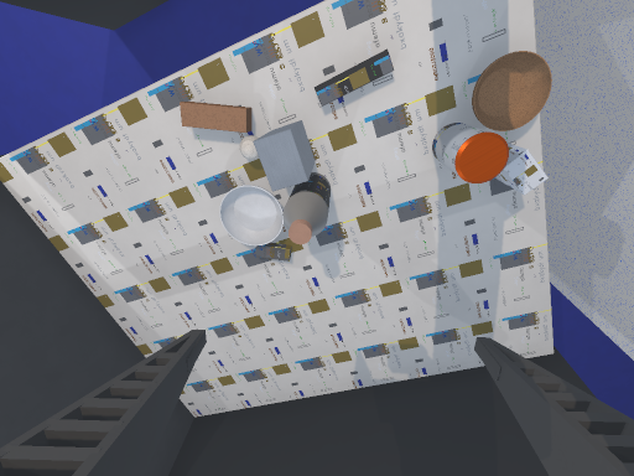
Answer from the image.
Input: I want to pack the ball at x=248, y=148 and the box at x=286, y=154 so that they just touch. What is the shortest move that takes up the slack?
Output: about 1.9 centimeters
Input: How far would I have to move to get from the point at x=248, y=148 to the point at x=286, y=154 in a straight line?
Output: about 11.4 centimeters
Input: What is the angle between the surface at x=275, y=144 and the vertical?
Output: about 90 degrees
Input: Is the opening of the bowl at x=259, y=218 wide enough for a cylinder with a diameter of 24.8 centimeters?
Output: nope
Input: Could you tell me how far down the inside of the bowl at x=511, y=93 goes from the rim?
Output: about 3.2 centimeters
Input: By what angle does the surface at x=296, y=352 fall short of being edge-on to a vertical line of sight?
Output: about 90 degrees
